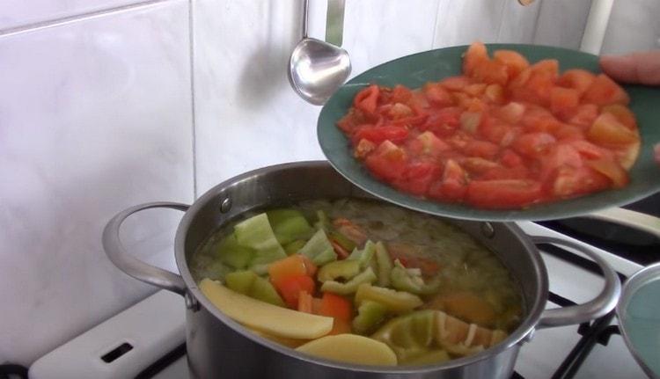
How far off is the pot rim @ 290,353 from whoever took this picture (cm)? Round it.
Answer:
60 centimeters
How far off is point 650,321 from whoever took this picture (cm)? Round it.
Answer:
79 centimeters
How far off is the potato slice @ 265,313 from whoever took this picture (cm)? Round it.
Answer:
68 centimeters
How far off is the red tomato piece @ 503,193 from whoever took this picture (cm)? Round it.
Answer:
68 centimeters
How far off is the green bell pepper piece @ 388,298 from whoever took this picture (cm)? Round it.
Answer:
71 centimeters
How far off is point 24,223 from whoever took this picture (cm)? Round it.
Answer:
70 centimeters
